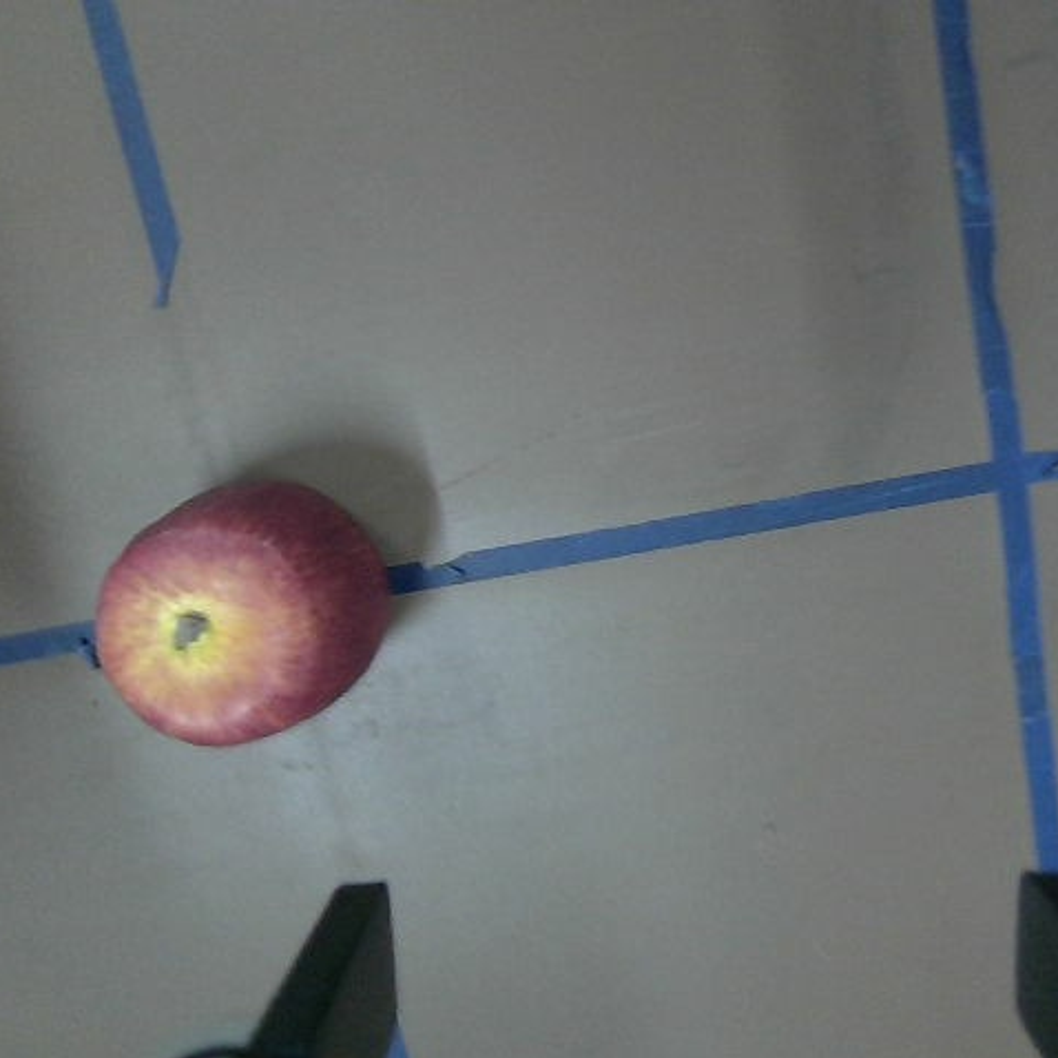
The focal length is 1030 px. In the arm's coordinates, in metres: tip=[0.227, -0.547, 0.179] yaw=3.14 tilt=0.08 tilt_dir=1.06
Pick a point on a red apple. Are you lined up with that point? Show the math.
Red apple: pixel (246, 607)
Where the gripper would land: (681, 606)
Offset right in the image ≈ -0.120 m
Offset up in the image ≈ 0.017 m
Image right, in the arm's axes = (cos(yaw), sin(yaw)) = (cos(3.14), sin(3.14)) = (-1.000, 0.002)
Image up, in the arm's axes = (-sin(yaw), cos(yaw)) = (-0.002, -1.000)
Move = offset right × image right + offset up × image up = -0.120 × (-1.000, 0.002) + 0.017 × (-0.002, -1.000) = (0.120, -0.017) m
Goal = tip + move = (0.227, -0.547) + (0.120, -0.017) = (0.347, -0.564) m
Distance to move = √(0.120² + (-0.017)²) = 0.121 m
Lined up (within 0.02 m)? 0.121 ≥ 0.02, so no
